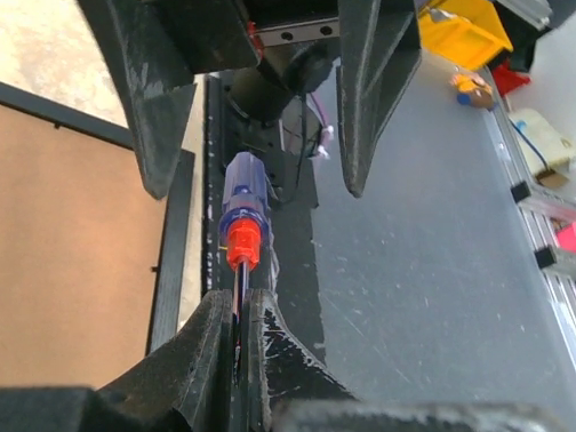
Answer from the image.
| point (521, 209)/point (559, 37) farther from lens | point (559, 37) |
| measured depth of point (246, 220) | 19.7 cm |
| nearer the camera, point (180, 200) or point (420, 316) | point (180, 200) |
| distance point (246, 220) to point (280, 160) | 32.9 cm |
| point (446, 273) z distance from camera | 58.8 cm |
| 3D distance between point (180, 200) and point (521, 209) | 57.6 cm |
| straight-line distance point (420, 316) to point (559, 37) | 302.1 cm |
